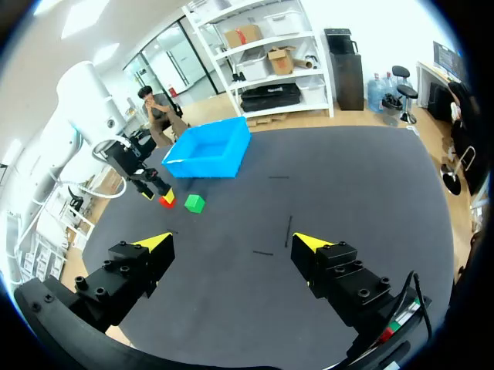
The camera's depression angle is 47°.
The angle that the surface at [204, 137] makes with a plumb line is 4°.
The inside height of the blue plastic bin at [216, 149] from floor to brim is 7.0 centimeters.
